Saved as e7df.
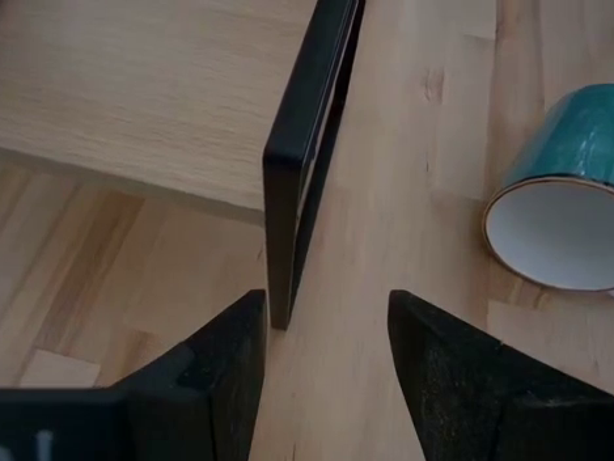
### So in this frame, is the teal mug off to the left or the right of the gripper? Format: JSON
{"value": "right"}

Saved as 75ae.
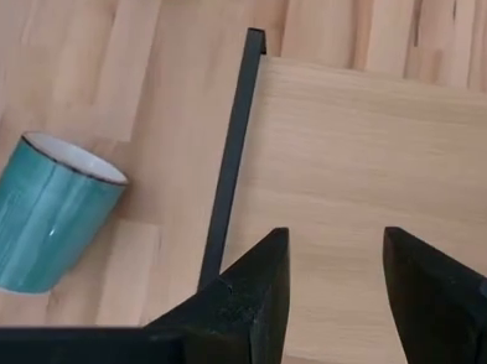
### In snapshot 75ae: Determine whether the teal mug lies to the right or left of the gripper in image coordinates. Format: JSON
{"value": "left"}

